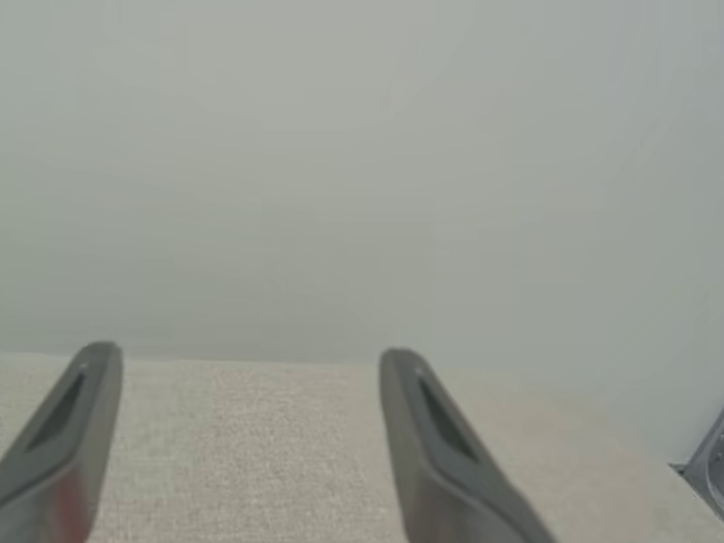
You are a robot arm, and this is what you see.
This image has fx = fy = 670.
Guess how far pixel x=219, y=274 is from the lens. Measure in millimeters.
606 millimeters
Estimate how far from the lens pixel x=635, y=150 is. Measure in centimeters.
66.1 centimeters
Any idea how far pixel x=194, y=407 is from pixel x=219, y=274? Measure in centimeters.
29.6 centimeters
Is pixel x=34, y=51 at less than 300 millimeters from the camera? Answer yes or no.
No
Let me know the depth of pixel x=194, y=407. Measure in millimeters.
322 millimeters
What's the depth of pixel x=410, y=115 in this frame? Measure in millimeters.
589 millimeters
